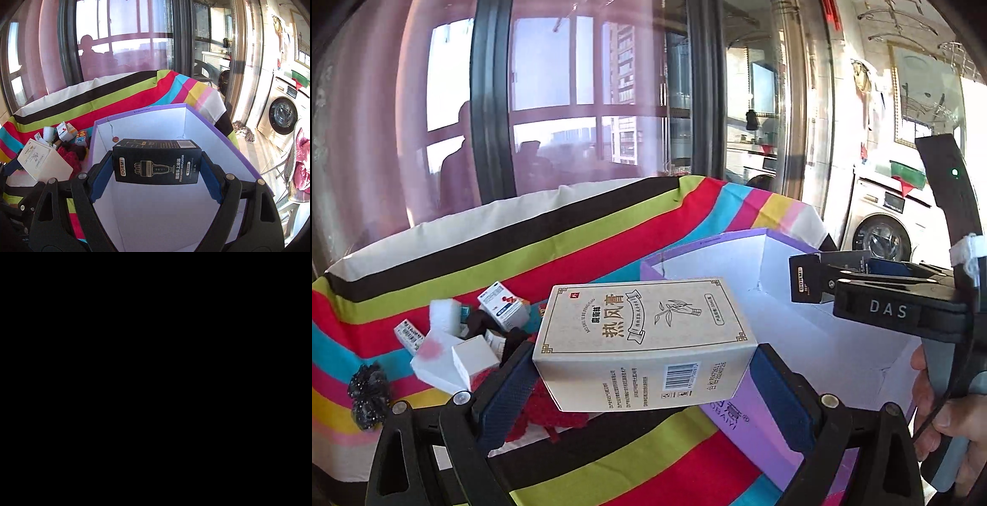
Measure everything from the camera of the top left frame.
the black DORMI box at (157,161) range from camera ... 10.1 centimeters
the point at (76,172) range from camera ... 24.6 centimeters
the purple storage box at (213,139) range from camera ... 23.2 centimeters
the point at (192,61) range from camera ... 59.9 centimeters
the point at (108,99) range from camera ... 44.8 centimeters
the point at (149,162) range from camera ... 10.1 centimeters
